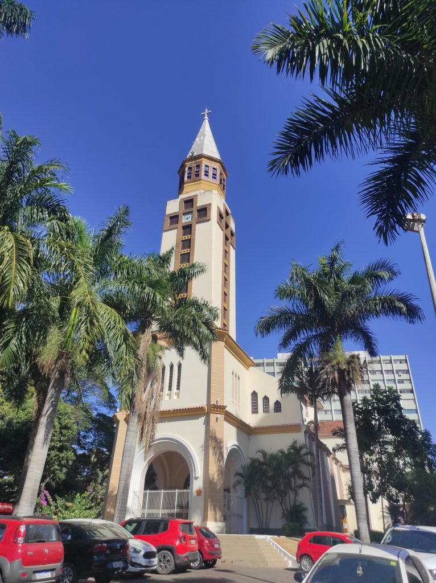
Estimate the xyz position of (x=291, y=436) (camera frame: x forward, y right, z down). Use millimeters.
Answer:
(29578, 5133, 10127)

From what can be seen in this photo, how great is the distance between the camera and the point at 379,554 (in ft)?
15.9

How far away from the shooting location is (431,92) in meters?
6.39

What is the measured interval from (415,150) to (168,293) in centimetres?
1223

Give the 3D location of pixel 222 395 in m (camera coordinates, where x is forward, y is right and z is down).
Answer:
(26.16, 0.26, 6.43)

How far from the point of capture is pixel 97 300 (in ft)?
40.6

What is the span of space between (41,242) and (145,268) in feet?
20.0

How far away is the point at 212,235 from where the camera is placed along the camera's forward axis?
33750 mm

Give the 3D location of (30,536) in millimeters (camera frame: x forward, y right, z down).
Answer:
(8492, -3750, 4887)

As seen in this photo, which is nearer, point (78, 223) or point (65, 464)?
point (78, 223)

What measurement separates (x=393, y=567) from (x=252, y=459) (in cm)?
2503

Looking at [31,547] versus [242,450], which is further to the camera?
[242,450]

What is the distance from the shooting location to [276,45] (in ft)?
22.5

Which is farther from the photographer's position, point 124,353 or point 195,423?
point 195,423

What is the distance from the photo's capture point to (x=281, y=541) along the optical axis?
20.5 meters

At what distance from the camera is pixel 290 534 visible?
2447 centimetres

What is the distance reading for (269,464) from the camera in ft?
89.5

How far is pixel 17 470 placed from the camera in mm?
25609

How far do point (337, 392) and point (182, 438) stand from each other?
10.0 meters

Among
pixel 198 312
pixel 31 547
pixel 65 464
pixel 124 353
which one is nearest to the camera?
pixel 31 547

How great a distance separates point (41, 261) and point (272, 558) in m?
15.4

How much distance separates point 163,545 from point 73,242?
32.4 ft

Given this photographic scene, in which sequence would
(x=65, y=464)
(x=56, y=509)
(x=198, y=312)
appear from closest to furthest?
(x=198, y=312) < (x=56, y=509) < (x=65, y=464)
